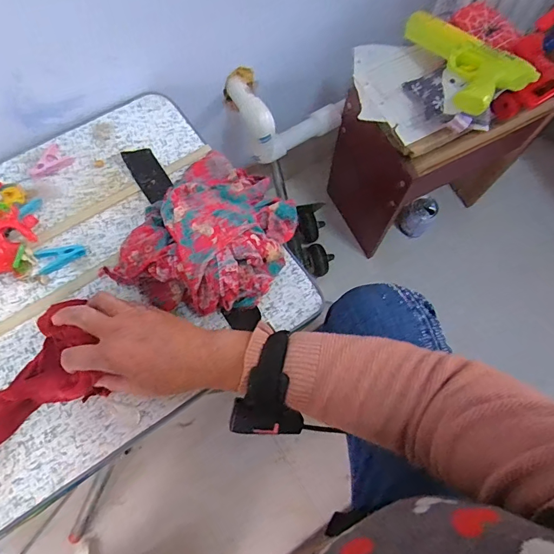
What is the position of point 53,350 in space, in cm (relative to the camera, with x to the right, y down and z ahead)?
(-23.9, 7.8, 44.6)

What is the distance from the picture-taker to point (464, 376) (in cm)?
34.0

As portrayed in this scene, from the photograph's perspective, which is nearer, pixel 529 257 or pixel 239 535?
pixel 239 535

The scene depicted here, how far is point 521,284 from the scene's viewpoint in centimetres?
114.1

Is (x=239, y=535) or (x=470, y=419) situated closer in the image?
(x=470, y=419)

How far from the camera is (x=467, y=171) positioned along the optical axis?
0.872 m

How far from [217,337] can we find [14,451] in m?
0.233

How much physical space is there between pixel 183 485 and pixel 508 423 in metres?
0.702

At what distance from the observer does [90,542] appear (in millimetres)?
765

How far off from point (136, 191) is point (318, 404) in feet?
1.127

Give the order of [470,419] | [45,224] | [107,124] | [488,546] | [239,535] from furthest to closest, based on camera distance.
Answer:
1. [239,535]
2. [107,124]
3. [45,224]
4. [470,419]
5. [488,546]

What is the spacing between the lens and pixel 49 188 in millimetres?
523

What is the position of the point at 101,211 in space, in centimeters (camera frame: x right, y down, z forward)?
(-21.7, -8.1, 51.7)

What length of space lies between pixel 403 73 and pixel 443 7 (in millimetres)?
187

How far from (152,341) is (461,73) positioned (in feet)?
1.778

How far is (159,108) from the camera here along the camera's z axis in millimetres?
577

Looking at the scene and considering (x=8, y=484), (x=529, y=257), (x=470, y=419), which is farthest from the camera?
(x=529, y=257)

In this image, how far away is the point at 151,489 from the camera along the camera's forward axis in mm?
804

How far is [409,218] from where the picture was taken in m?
0.922

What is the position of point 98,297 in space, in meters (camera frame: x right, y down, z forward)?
(-0.181, 0.021, 0.424)

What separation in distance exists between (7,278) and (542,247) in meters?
1.105

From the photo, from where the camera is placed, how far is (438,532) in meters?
0.234

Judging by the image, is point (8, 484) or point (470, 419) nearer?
point (470, 419)
